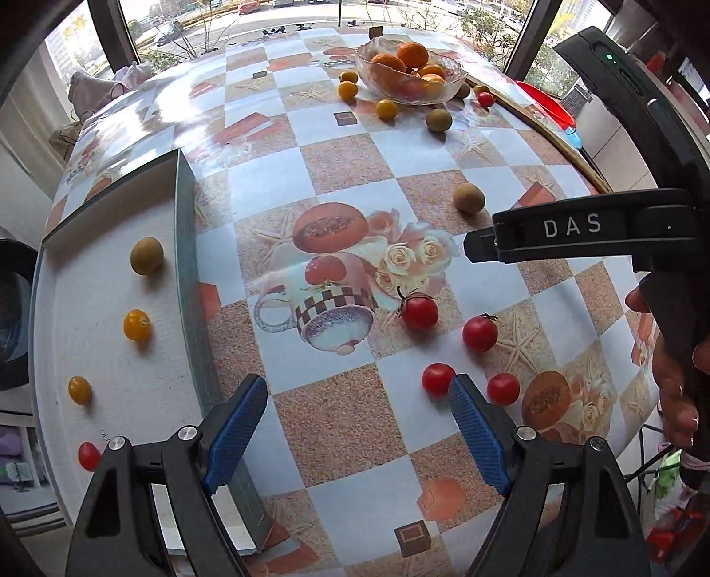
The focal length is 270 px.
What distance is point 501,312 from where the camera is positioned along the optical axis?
0.177m

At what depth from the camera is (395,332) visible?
16.9 cm

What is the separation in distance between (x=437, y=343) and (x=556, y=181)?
0.248 metres

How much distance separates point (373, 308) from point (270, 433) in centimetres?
10.1

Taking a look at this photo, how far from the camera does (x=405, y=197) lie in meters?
0.200

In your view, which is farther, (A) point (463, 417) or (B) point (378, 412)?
(B) point (378, 412)

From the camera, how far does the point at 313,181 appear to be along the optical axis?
20.0 centimetres

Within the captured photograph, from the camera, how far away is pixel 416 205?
19.9 centimetres

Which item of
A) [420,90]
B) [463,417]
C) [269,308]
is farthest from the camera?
[420,90]

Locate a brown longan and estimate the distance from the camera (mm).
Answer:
(147,255), 148 mm

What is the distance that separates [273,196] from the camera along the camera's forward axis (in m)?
0.193

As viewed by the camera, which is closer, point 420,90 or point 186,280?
point 186,280

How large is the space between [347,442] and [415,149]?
0.241 metres

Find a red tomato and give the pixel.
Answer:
[89, 456]

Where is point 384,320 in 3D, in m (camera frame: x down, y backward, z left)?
(0.010, -0.171, -0.017)

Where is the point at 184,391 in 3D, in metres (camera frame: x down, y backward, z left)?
(0.057, -0.144, 0.111)

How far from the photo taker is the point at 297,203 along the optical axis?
192 mm

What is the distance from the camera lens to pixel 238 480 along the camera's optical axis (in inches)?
4.62

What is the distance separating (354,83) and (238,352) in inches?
11.14
